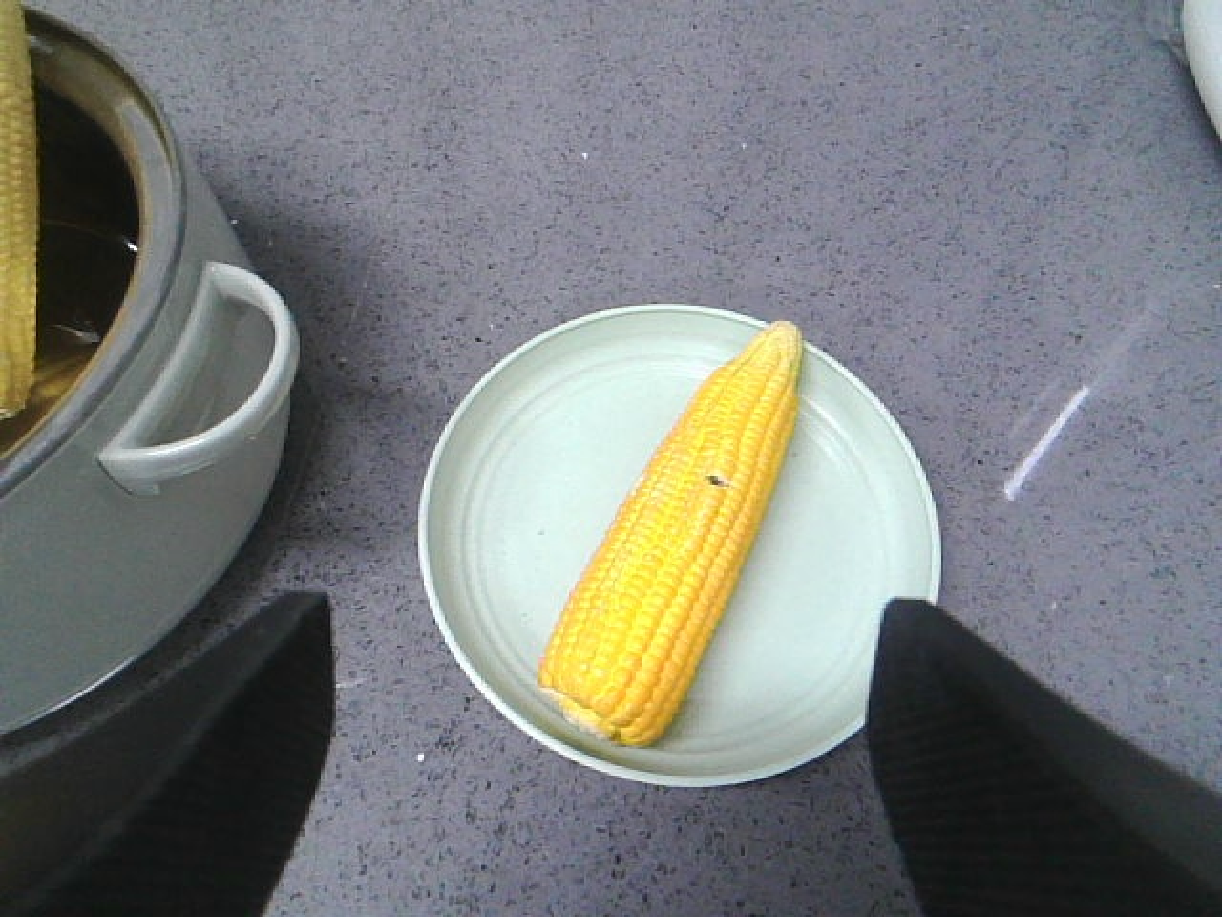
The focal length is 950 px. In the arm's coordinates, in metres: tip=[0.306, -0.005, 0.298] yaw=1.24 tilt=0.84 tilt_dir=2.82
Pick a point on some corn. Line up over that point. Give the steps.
Corn: at (646, 602)
Spot straight below the gripper: (597, 827)
Offset right in the picture ≈ 0.016 m
Offset up in the picture ≈ 0.066 m
Picture right, in the arm's axes = (cos(yaw), sin(yaw)) = (cos(1.24), sin(1.24)) = (0.325, 0.946)
Picture up, in the arm's axes = (-sin(yaw), cos(yaw)) = (-0.946, 0.325)
Move = offset right × picture right + offset up × picture up = 0.016 × (0.325, 0.946) + 0.066 × (-0.946, 0.325) = (-0.057, 0.037) m
New position = tip + move = (0.306, -0.005) + (-0.057, 0.037) = (0.249, 0.032) m
Distance to move = √((-0.057)² + 0.037²) = 0.068 m
Lined up before the move (within 0.02 m)? 0.068 ≥ 0.02, so no
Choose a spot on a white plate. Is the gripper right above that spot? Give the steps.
White plate: at (548, 440)
Spot straight below the gripper: (597, 827)
Offset right in the picture ≈ -0.022 m
Offset up in the picture ≈ 0.148 m
Picture right, in the arm's axes = (cos(yaw), sin(yaw)) = (cos(1.24), sin(1.24)) = (0.325, 0.946)
Picture up, in the arm's axes = (-sin(yaw), cos(yaw)) = (-0.946, 0.325)
Move = offset right × picture right + offset up × picture up = -0.022 × (0.325, 0.946) + 0.148 × (-0.946, 0.325) = (-0.147, 0.027) m
New position = tip + move = (0.306, -0.005) + (-0.147, 0.027) = (0.159, 0.022) m
Distance to move = √((-0.147)² + 0.027²) = 0.149 m
Lined up (within 0.02 m)? 0.149 ≥ 0.02, so no
